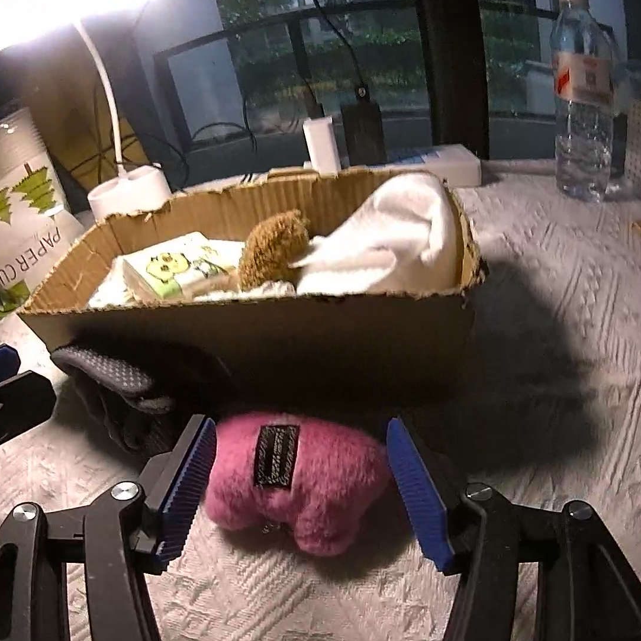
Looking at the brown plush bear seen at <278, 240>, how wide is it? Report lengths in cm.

It measures about 3.7 centimeters.

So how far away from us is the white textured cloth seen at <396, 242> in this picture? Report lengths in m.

The white textured cloth seen at <396, 242> sits about 0.154 meters away.

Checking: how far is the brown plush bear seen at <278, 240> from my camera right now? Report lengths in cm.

I'd estimate 17.9 centimeters.

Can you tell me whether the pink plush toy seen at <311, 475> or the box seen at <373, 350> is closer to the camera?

The pink plush toy sits closer.

